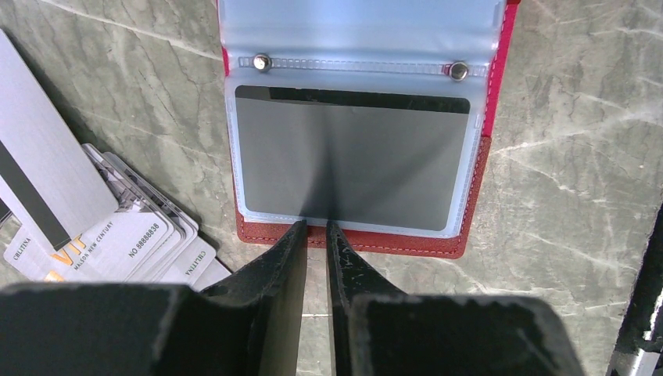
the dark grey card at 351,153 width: 5.2 centimeters
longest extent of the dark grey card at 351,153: 8.4 centimeters
